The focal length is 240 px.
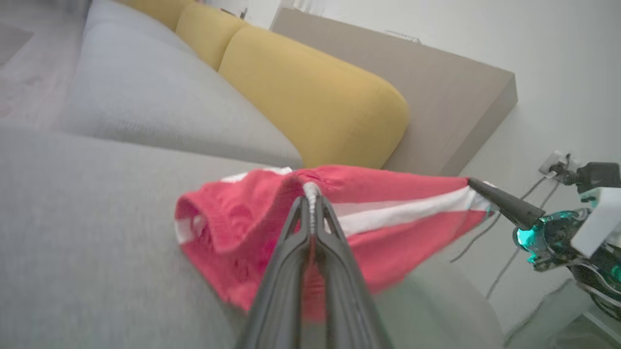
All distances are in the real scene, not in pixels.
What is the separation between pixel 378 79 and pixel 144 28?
1.376m

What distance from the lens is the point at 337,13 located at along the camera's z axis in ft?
5.243

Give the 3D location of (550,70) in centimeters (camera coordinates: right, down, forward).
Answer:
(91.4, -44.0, 85.2)

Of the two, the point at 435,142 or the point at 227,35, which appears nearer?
the point at 435,142

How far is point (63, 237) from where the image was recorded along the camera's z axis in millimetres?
152

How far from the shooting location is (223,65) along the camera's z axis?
1.378m

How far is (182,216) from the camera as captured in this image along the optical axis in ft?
0.622

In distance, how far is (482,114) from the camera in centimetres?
77.1

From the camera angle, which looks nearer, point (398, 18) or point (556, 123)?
point (556, 123)

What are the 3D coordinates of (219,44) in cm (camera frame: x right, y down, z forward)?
(-55.9, -85.7, 141.9)

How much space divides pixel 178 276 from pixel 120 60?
0.720m

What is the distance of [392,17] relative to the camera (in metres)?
1.321

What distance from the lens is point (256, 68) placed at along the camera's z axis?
1129mm

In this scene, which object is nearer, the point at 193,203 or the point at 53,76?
the point at 193,203

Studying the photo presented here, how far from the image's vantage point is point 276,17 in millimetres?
1632

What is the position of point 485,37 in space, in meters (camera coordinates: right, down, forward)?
(0.773, -0.654, 1.009)

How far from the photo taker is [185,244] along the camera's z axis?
191mm

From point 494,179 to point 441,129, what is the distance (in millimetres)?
341

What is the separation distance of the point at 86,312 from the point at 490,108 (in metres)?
1.022

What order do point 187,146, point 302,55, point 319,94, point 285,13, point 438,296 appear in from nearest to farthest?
point 438,296 → point 187,146 → point 319,94 → point 302,55 → point 285,13

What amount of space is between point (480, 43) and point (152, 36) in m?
1.580

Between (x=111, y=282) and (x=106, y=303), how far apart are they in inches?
0.55

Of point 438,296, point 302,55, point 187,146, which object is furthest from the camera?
point 302,55
